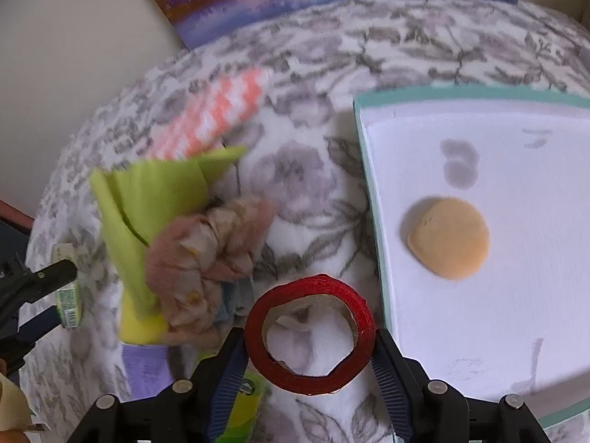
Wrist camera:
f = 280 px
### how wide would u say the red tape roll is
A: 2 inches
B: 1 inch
A

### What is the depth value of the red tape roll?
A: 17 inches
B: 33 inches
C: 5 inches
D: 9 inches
C

